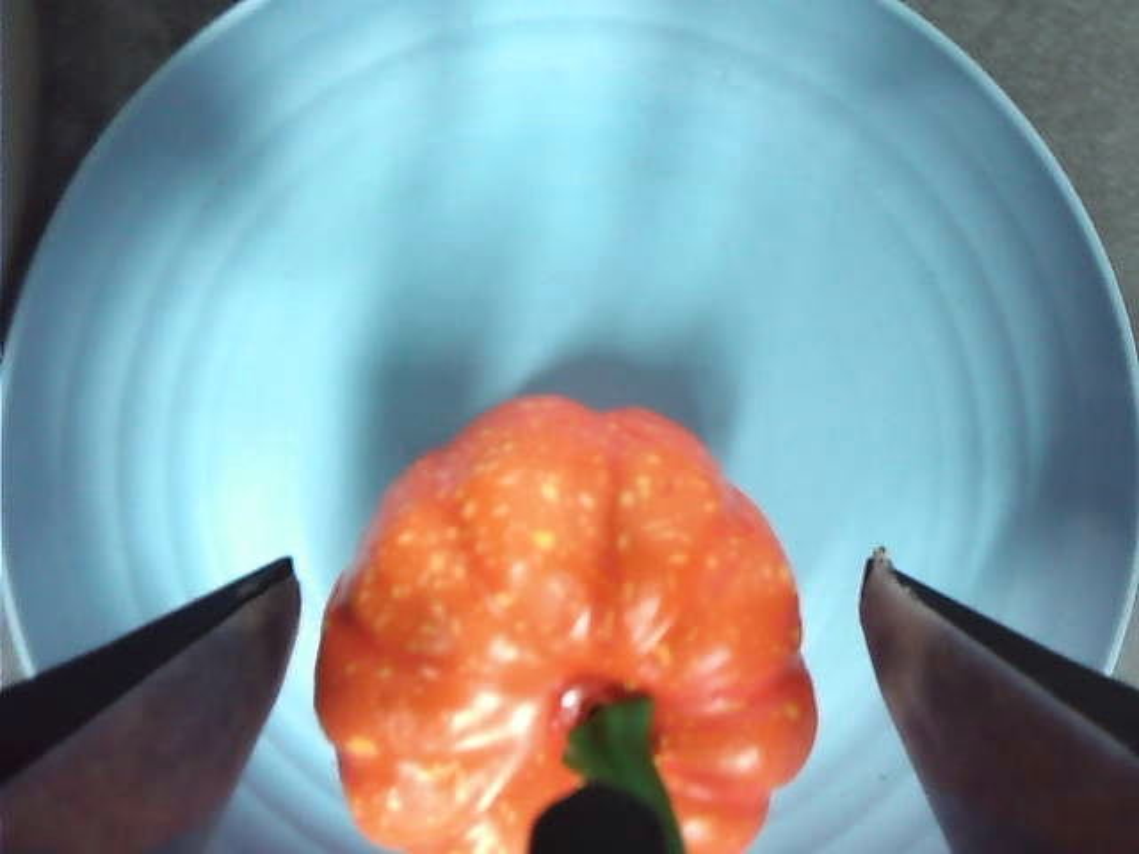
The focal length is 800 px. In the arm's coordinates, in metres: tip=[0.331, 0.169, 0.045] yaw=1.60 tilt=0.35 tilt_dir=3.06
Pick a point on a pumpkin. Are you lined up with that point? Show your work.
Pumpkin: at (570, 607)
Going straight down, the gripper lands at: (583, 579)
Offset right in the picture ≈ -0.003 m
Offset up in the picture ≈ 0.001 m
Picture right, in the arm's axes = (cos(yaw), sin(yaw)) = (cos(1.60), sin(1.60)) = (-0.029, 1.000)
Picture up, in the arm's axes = (-sin(yaw), cos(yaw)) = (-1.000, -0.029)
Move = offset right * picture right + offset up * picture up = -0.003 * (-0.029, 1.000) + 0.001 * (-1.000, -0.029) = (-0.001, -0.003) m
Target = tip + move = (0.331, 0.169) + (-0.001, -0.003) = (0.330, 0.166) m
Length of the move = sqrt((-0.001)^2 + (-0.003)^2) = 0.003 m
Lined up (within 0.02 m)? 0.003 < 0.02, so yes
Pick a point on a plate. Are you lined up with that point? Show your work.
Plate: at (570, 214)
Going straight down, the gripper lands at: (583, 579)
Offset right in the picture ≈ -0.002 m
Offset up in the picture ≈ 0.068 m
Picture right, in the arm's axes = (cos(yaw), sin(yaw)) = (cos(1.60), sin(1.60)) = (-0.029, 1.000)
Picture up, in the arm's axes = (-sin(yaw), cos(yaw)) = (-1.000, -0.029)
Move = offset right * picture right + offset up * picture up = -0.002 * (-0.029, 1.000) + 0.068 * (-1.000, -0.029) = (-0.068, -0.004) m
Target = tip + move = (0.331, 0.169) + (-0.068, -0.004) = (0.263, 0.165) m
Length of the move = sqrt((-0.068)^2 + (-0.004)^2) = 0.068 m
Lined up (within 0.02 m)? 0.068 >= 0.02, so no
